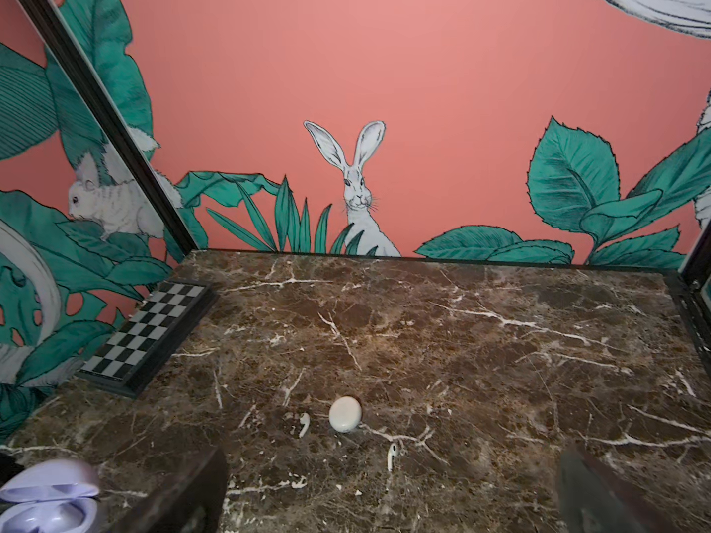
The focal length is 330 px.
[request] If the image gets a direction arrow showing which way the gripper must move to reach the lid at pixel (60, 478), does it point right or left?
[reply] left
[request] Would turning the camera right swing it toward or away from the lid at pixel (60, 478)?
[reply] away from
